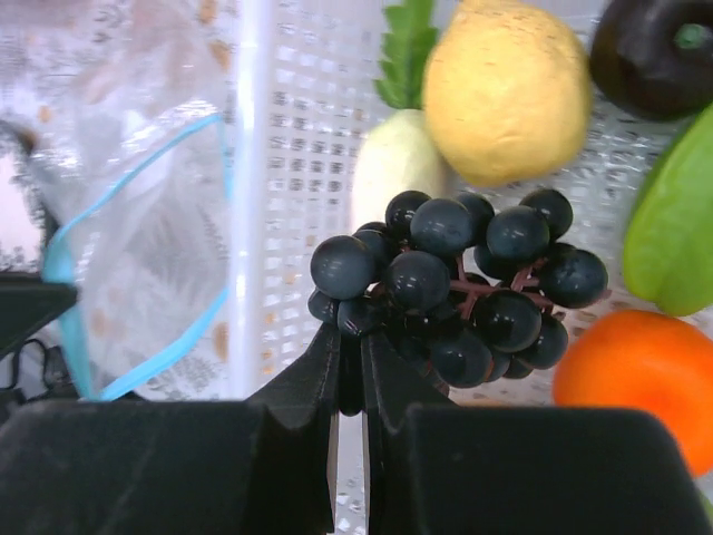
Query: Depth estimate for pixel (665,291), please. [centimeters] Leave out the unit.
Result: 17.8
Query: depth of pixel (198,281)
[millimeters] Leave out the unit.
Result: 399
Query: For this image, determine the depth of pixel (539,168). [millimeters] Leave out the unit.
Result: 187
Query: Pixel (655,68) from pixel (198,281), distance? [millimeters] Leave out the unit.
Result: 359
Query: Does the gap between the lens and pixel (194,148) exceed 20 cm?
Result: yep
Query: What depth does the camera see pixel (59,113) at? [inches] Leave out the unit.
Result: 18.5
